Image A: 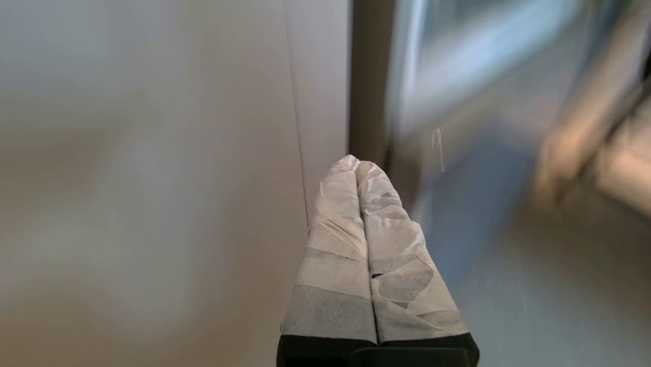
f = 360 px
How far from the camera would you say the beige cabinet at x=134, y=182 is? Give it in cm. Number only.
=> 25.1
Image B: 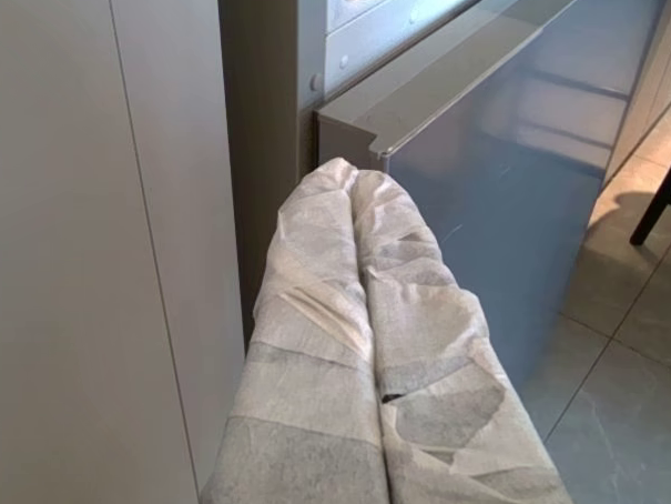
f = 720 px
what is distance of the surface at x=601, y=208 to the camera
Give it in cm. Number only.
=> 159.2
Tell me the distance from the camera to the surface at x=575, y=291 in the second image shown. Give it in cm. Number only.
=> 141.1
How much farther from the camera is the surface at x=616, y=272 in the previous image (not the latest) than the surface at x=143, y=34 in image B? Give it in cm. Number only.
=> 84.3
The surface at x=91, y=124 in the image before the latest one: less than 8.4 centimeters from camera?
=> No
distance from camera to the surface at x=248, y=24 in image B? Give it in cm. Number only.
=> 39.0
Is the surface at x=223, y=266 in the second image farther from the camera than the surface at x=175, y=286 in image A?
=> Yes
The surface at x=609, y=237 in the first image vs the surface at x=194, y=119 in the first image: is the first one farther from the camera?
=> Yes
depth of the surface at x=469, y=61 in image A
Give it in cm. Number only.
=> 45.8
